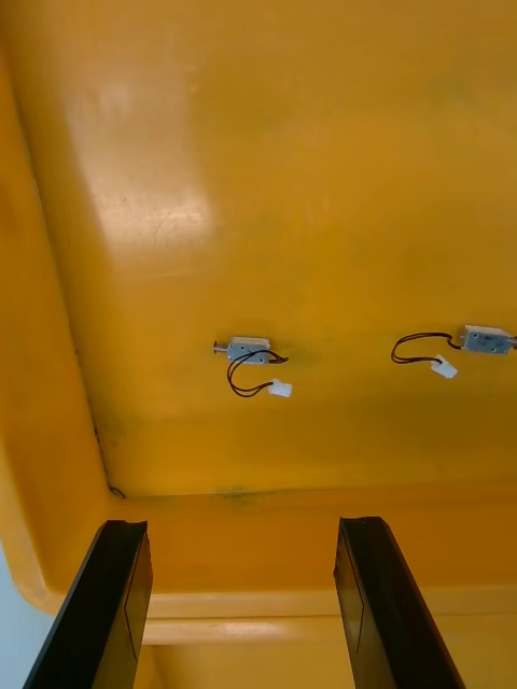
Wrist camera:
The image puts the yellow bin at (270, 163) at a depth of 19.8 cm.
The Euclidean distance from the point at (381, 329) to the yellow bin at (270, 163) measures 9.8 cm.
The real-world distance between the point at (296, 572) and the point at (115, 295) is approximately 16.2 cm.
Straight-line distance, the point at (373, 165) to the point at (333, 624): 21.1 cm.
